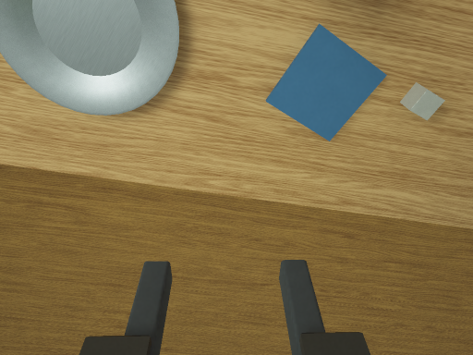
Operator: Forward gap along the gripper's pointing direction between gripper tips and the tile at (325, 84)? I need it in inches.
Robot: Around 11 in forward.
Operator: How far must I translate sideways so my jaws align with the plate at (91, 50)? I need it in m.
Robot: 0.15 m to the left, approximately.
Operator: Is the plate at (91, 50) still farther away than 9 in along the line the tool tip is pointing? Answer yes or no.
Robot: Yes
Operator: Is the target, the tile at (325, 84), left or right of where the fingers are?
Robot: Right for the tile at (325, 84).
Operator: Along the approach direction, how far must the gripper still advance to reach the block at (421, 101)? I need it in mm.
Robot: Roughly 267 mm ahead of the tips.
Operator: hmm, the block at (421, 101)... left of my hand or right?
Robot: Right, I think.
